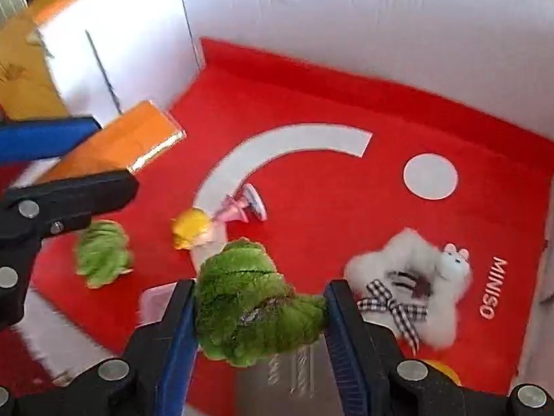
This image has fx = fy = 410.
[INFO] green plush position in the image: (256, 309)
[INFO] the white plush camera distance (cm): 16.7
